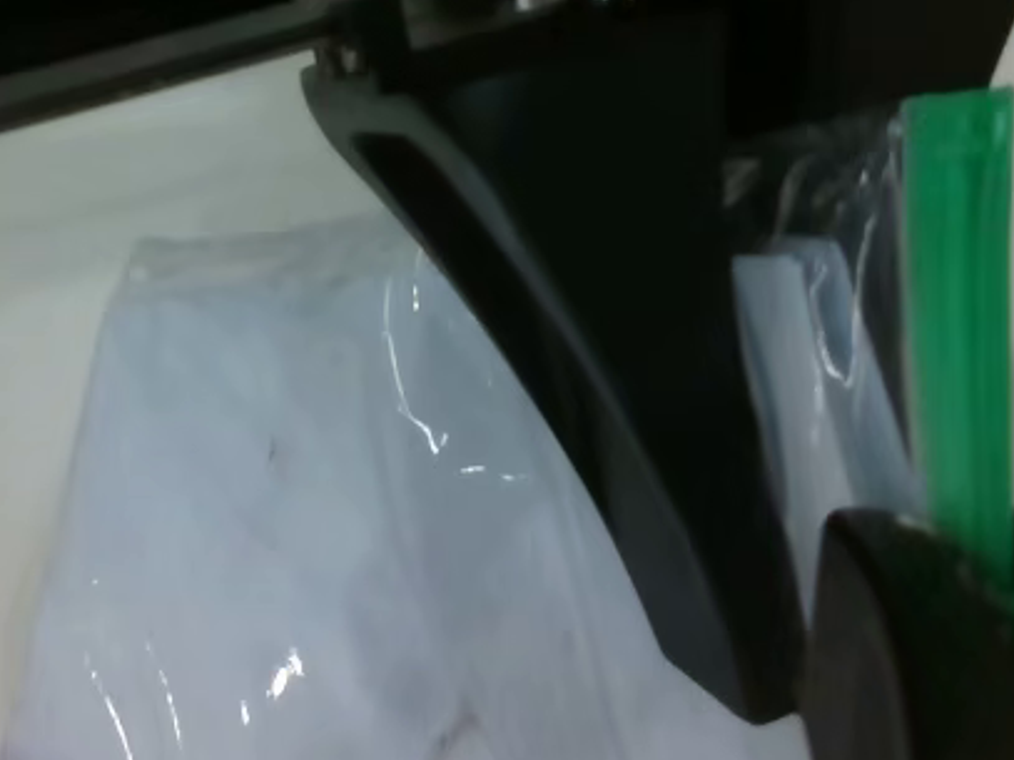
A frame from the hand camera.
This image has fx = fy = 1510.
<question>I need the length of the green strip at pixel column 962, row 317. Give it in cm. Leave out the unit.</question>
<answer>3.4</answer>
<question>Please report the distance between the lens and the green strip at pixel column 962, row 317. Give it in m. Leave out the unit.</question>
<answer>0.114</answer>
